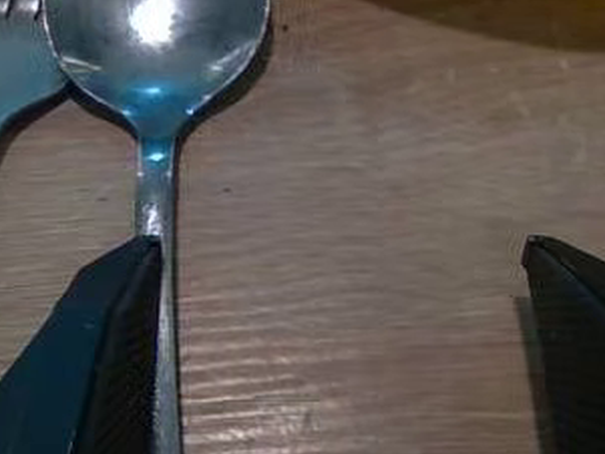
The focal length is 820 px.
What distance separates the spoon seen at (149, 29) from the camera?
Approx. 12.7 cm
how far apart the spot at pixel (13, 238) and the spoon seen at (149, 29)
Approx. 3.9 cm
Estimate how far the spot at pixel (121, 39) lies from the spot at pixel (433, 240) in the physical scene.
Approx. 5.8 cm
What's the 3D distance the spot at pixel (189, 360) to the spot at pixel (517, 53)?
Approx. 7.2 cm
Please tell me the depth of the spot at pixel (517, 53) as seen from the camera.
Approx. 13.3 cm
